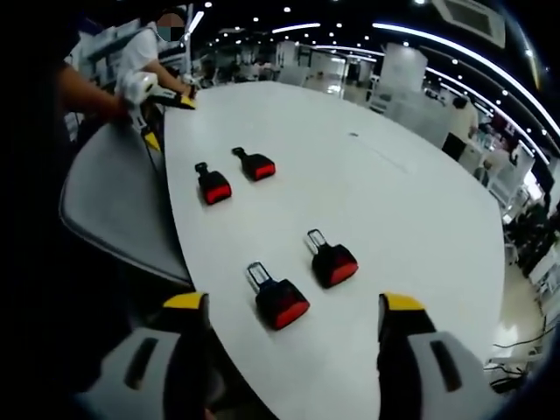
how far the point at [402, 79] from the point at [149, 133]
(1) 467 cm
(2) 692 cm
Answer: 1
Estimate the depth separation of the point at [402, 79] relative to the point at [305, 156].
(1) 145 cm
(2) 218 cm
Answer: 2
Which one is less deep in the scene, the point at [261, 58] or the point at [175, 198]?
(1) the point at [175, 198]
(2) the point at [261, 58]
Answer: 1
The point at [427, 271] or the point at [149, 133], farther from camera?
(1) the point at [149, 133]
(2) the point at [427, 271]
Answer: 1
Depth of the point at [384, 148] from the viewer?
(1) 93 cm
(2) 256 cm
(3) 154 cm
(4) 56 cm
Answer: 4
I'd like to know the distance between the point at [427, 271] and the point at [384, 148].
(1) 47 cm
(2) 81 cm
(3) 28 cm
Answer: 1
